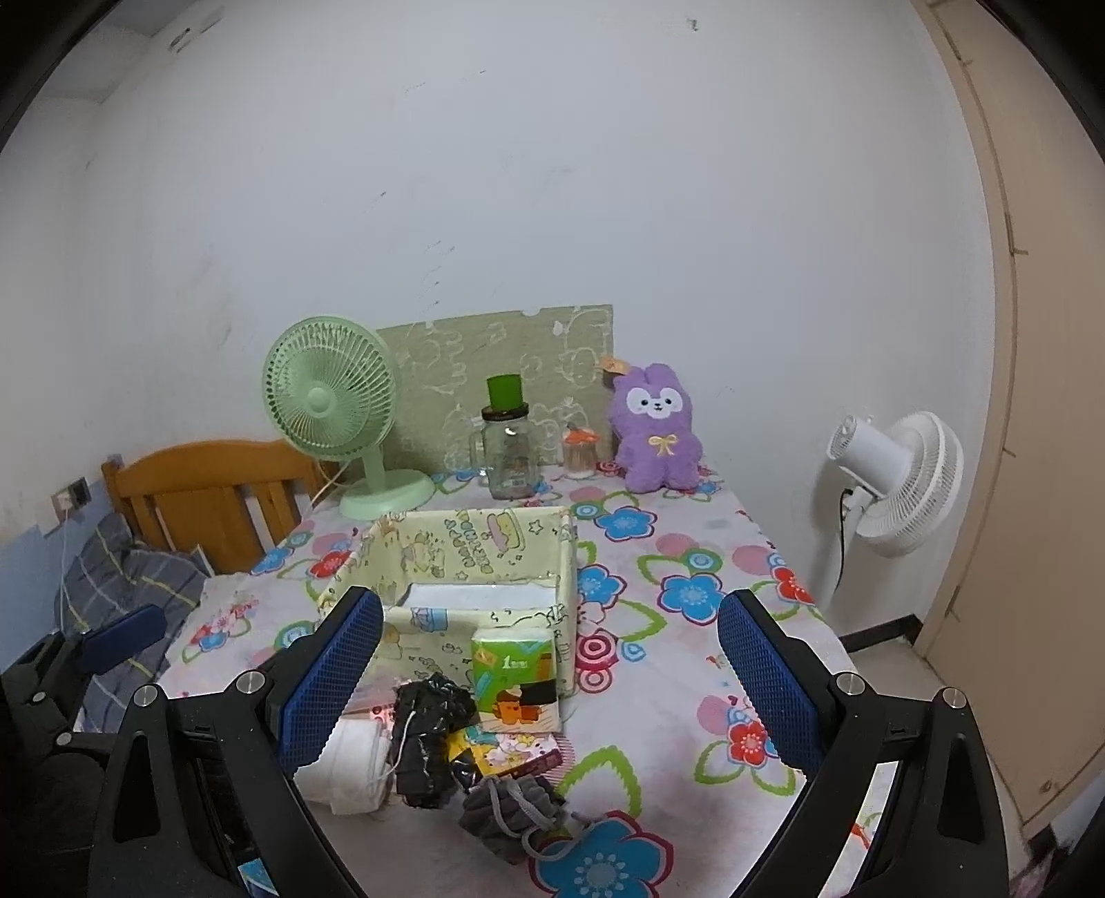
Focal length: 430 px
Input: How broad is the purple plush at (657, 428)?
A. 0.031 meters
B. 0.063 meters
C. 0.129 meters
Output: C. 0.129 meters
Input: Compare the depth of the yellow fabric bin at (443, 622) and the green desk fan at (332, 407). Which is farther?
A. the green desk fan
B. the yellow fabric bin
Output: A. the green desk fan
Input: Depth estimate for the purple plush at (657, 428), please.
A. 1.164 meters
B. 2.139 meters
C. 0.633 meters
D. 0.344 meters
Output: C. 0.633 meters
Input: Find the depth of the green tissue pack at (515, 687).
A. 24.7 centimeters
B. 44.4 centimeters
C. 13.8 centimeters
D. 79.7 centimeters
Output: A. 24.7 centimeters
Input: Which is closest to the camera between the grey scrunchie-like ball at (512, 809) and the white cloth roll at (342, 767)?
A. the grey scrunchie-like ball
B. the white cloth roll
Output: A. the grey scrunchie-like ball
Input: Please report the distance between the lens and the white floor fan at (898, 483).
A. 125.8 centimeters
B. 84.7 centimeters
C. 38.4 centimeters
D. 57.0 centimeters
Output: D. 57.0 centimeters
